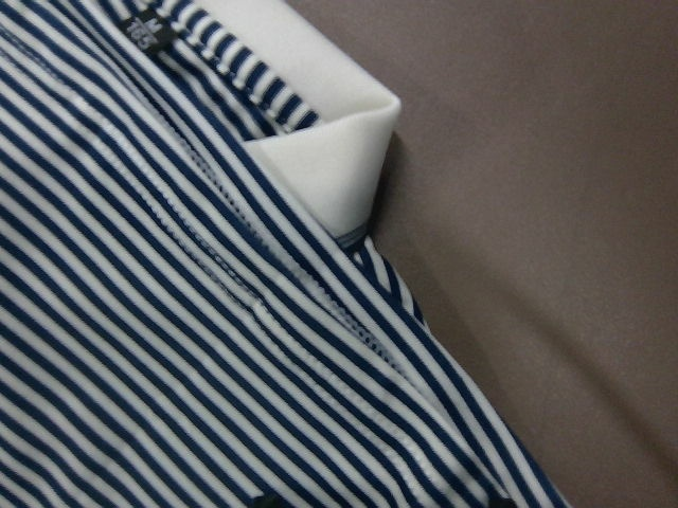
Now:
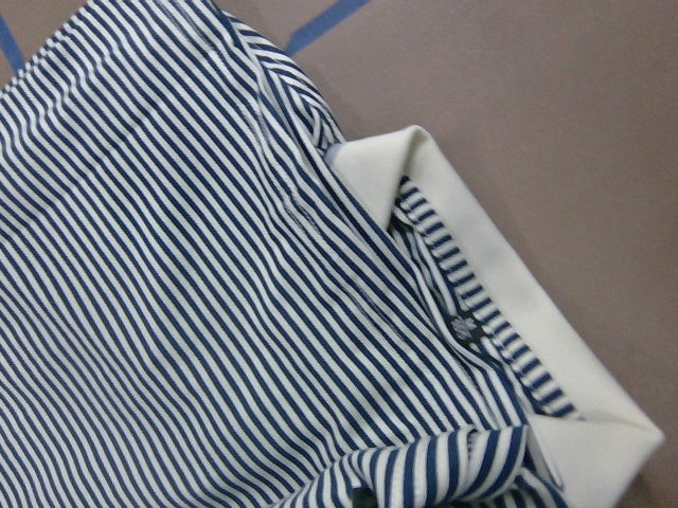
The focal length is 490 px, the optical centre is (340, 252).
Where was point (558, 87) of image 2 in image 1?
out of view
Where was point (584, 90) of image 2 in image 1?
out of view
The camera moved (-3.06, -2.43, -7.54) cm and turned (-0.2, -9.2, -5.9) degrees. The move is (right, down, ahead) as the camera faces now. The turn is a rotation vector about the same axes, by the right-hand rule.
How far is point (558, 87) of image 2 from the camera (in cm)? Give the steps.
Match in image 1: out of view, so can't triangulate
Depth by eye ≈ 22.4 cm
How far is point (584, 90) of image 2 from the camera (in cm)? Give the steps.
Match in image 1: out of view, so can't triangulate
Depth by eye ≈ 22.2 cm
